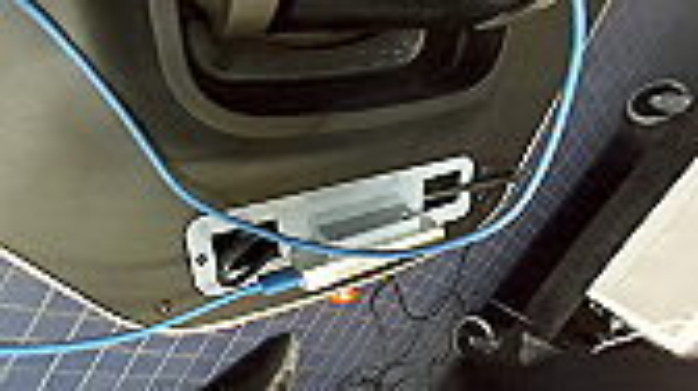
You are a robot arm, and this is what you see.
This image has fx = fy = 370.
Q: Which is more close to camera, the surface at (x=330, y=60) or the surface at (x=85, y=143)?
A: surface at (x=85, y=143)
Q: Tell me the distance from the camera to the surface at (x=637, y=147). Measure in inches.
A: 44.7
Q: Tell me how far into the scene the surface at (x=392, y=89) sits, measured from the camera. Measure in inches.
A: 9.6
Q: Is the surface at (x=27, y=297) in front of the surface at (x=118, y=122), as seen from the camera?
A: No.
